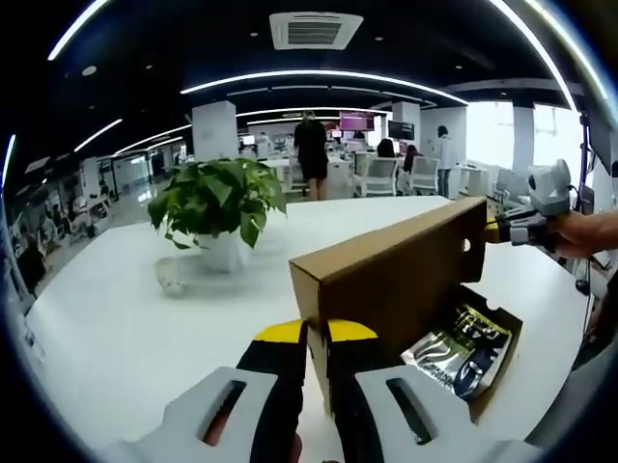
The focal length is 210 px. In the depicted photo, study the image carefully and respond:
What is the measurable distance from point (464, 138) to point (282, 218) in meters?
6.13

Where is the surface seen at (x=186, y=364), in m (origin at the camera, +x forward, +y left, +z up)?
(0.246, 0.229, -0.237)

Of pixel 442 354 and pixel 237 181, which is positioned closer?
pixel 442 354

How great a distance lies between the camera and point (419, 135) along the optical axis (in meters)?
5.81

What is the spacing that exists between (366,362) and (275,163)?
11.378 ft

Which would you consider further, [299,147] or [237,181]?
[299,147]

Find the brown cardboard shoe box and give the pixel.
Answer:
[488,381]

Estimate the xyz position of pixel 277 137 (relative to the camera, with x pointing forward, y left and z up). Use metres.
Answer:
(5.454, 1.140, 2.697)

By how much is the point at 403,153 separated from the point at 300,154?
6.989ft

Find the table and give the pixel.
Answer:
[116, 328]

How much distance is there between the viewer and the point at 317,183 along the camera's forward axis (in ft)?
9.65

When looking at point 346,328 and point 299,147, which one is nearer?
point 346,328

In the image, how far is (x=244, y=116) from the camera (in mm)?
5098

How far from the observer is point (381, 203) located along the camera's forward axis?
1.02 metres

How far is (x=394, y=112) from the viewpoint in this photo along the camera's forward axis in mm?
5582

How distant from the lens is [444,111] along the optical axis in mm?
4747

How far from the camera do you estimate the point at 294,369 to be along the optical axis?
63mm

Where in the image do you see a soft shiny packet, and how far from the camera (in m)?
(460,347), 0.199 m

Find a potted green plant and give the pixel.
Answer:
(218,203)

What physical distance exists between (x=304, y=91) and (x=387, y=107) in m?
2.89

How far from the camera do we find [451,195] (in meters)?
3.60
